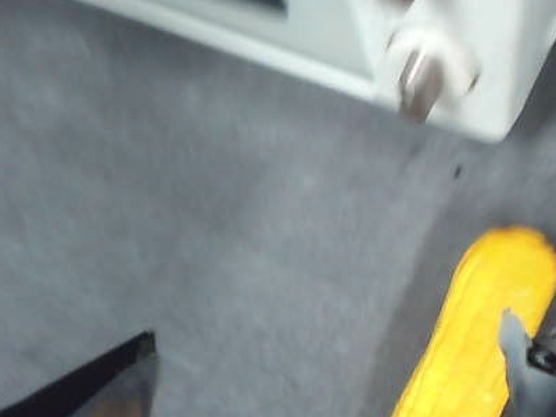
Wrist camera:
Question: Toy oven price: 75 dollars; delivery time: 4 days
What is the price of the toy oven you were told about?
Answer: The toy oven's price is 75 dollars.

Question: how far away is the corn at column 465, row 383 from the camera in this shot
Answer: Approx. 9.3 inches

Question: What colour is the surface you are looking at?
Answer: The surface is grey.

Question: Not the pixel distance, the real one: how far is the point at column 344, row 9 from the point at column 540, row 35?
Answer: Approx. 2.9 inches

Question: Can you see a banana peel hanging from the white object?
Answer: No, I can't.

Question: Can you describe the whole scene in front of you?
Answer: I'm looking at a blurry view of a grey surface. A yellow object that looks like an ear of corn lies at the lower right, and part of a white object with a metallic knob-like piece is at the top. Dark parts that look like my gripper's fingers show at the bottom left and right edges.

